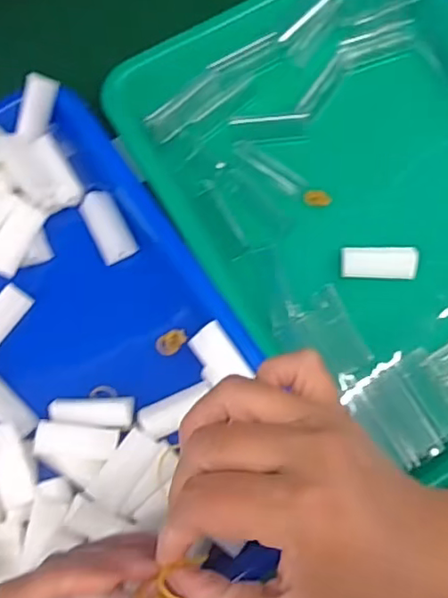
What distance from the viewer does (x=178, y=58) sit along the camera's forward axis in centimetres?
41.1

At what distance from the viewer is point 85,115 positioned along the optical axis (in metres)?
0.400

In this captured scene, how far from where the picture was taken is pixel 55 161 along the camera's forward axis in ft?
1.280

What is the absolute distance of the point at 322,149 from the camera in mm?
409

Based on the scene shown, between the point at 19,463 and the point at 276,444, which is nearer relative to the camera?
the point at 276,444

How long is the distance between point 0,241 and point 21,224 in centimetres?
1.8

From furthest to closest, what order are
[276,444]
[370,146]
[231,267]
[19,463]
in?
[370,146] → [231,267] → [19,463] → [276,444]

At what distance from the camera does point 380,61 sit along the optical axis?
0.414 m

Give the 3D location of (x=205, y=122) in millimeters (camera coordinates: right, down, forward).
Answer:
(-12, -120, 404)

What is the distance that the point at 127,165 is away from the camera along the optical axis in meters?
0.389

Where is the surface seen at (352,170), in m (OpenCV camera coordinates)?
(0.089, -0.089, 0.407)

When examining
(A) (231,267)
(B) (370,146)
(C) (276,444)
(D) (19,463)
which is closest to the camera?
(C) (276,444)

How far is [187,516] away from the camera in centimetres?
20.7

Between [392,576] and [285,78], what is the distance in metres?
0.332

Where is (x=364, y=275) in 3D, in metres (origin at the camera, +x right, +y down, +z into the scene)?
(0.091, -0.015, 0.375)

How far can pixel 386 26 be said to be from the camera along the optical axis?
0.412m

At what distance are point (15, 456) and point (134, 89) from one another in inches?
9.62

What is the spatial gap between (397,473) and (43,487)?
0.686 ft

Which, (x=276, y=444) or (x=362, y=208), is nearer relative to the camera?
(x=276, y=444)

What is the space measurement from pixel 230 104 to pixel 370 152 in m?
0.103

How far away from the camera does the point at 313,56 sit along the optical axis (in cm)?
41.7

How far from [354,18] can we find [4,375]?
338mm

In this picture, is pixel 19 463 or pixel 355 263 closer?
pixel 19 463
